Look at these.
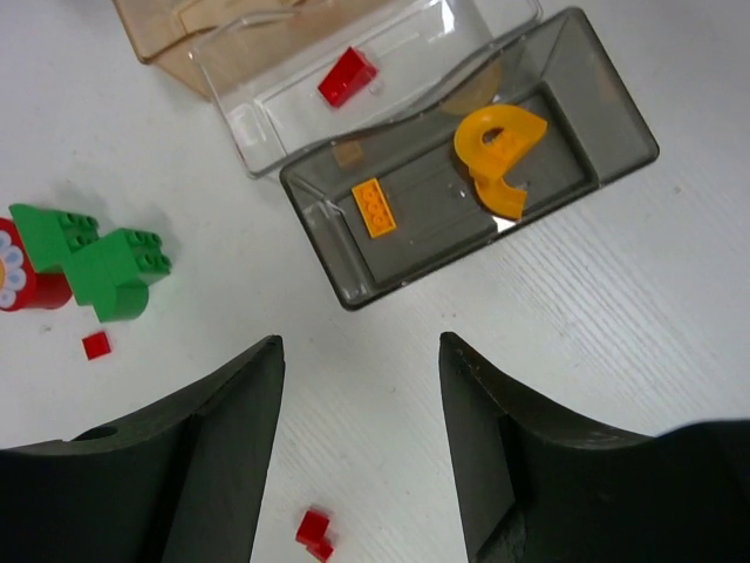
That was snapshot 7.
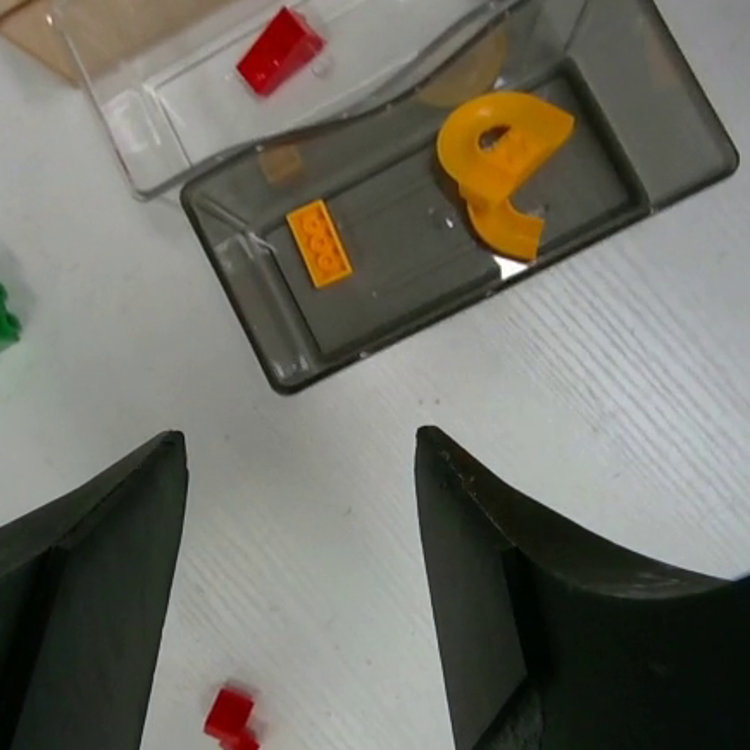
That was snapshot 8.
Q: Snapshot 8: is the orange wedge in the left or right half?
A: Right.
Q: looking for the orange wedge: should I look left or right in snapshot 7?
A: Right.
